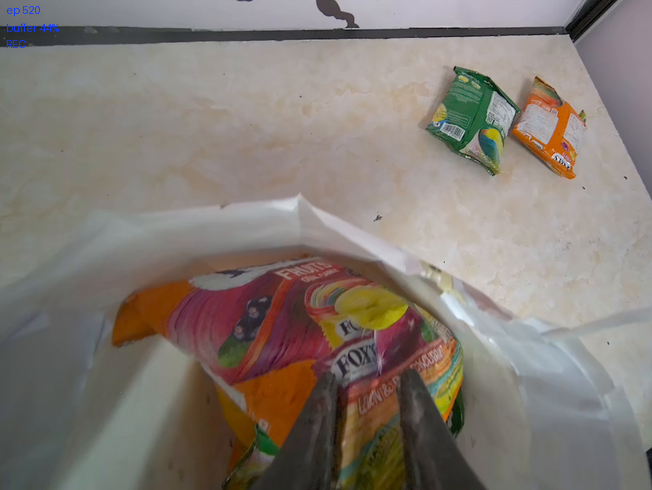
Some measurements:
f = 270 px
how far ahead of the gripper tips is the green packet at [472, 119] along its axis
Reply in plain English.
Looks like 40.2cm.
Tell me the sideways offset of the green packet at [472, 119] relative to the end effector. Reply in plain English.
16.9cm right, roughly.
